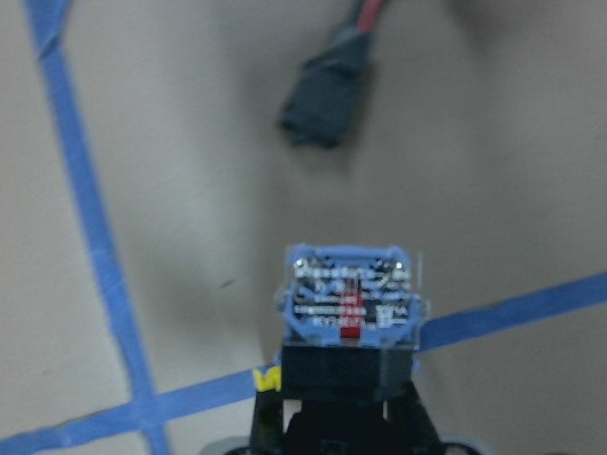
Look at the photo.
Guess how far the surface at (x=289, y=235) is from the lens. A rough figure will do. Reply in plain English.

The distance between the lens and the surface at (x=289, y=235) is 20 cm.

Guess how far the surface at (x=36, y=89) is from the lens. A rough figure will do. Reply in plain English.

The distance between the lens and the surface at (x=36, y=89) is 19 cm.

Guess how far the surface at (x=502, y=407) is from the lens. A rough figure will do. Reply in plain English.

The distance between the lens and the surface at (x=502, y=407) is 20 cm.

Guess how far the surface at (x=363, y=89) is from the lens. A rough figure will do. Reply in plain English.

The distance between the lens and the surface at (x=363, y=89) is 19 cm.

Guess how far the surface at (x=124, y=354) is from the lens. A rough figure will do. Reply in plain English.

The distance between the lens and the surface at (x=124, y=354) is 20 cm.

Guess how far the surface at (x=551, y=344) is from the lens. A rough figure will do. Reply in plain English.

The distance between the lens and the surface at (x=551, y=344) is 20 cm.

